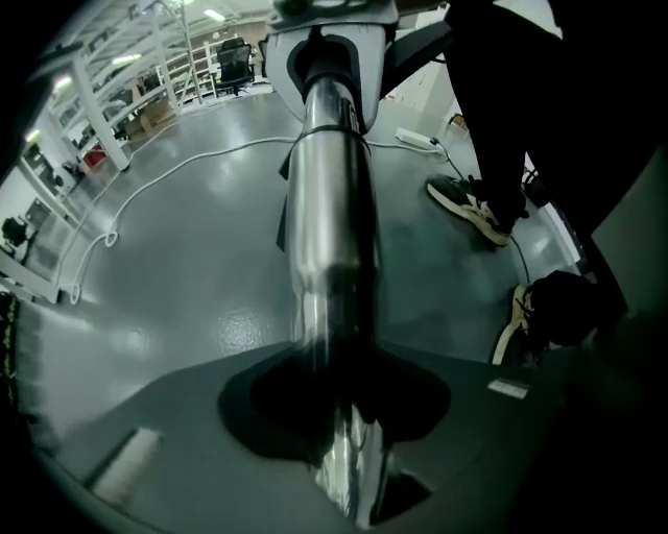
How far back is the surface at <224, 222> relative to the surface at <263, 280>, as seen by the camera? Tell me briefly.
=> by 40 mm
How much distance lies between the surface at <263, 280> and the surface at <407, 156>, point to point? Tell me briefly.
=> Best guess: 648 mm.
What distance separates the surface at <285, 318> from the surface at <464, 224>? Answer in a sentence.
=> The distance is about 514 mm.
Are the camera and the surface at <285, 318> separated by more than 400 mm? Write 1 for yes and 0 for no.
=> 0
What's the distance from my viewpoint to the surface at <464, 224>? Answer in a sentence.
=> I'd say 371 mm.
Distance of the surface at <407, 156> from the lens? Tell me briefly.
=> 502 mm, roughly.
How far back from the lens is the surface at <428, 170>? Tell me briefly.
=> About 480 mm from the camera.
